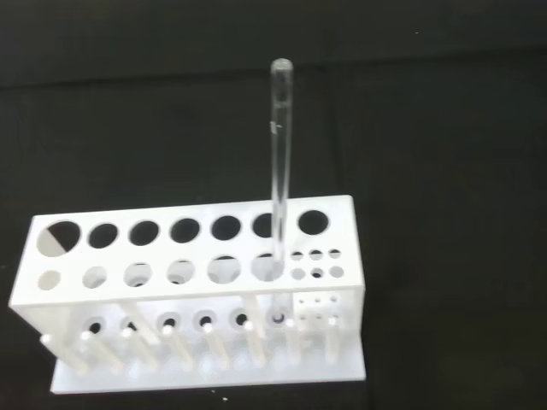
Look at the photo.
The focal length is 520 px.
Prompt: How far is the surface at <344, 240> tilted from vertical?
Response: about 89 deg

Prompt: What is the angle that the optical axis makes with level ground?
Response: about 54 deg

